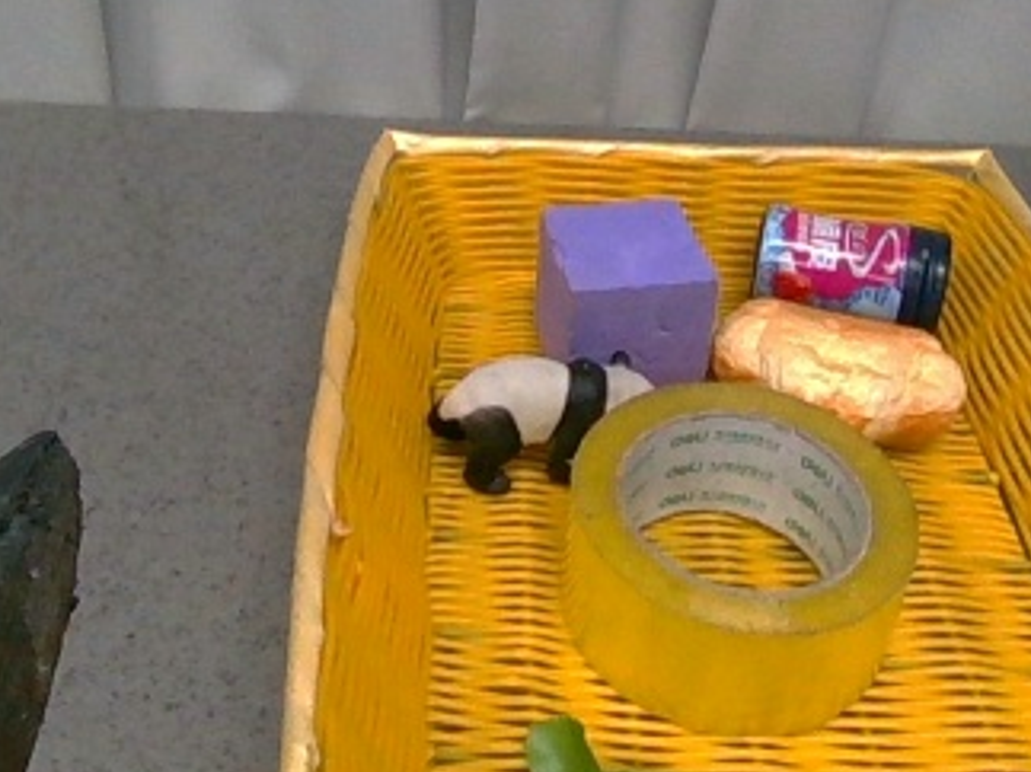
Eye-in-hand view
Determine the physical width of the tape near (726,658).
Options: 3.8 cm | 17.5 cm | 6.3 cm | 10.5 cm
10.5 cm
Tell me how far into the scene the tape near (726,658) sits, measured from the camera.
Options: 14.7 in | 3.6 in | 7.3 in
14.7 in
